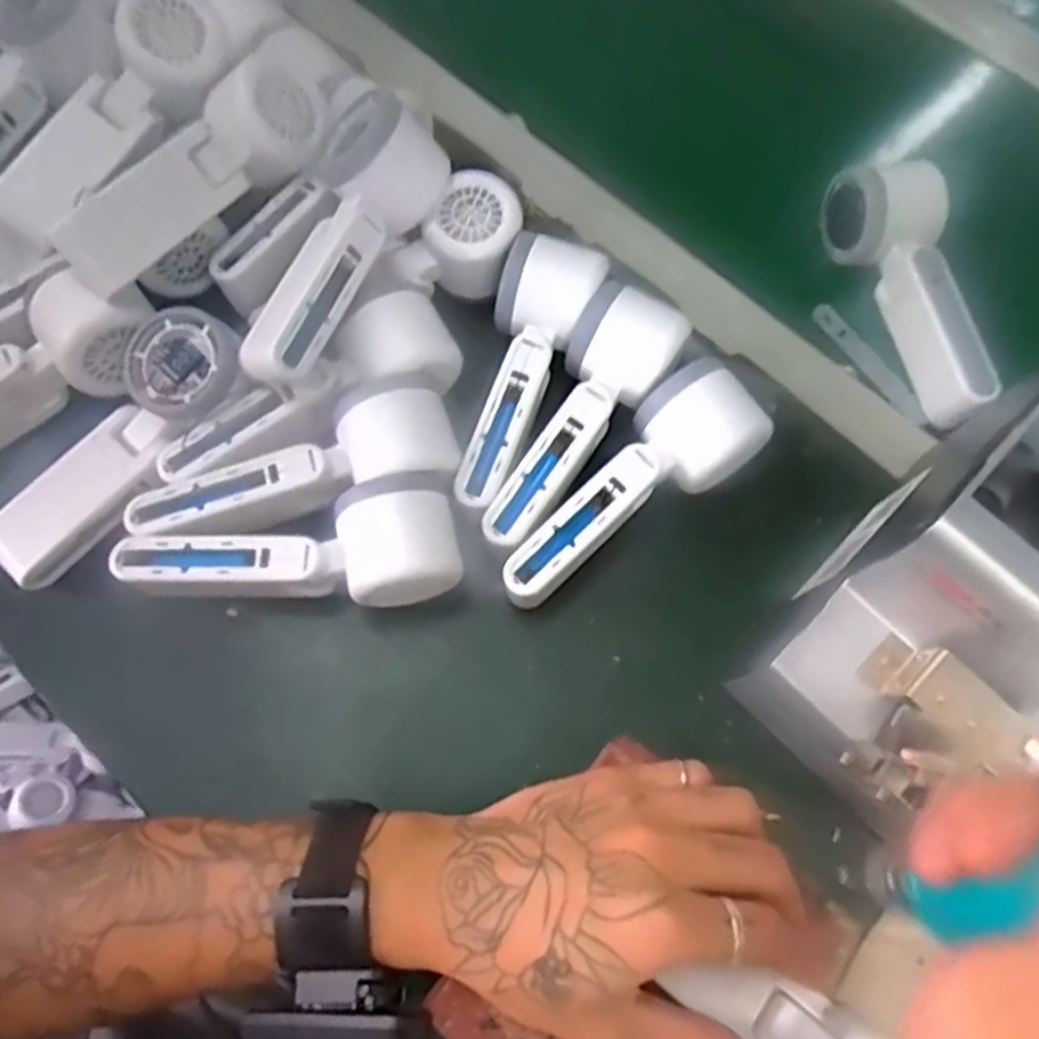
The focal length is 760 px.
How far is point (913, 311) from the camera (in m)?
0.43
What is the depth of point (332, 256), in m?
0.37
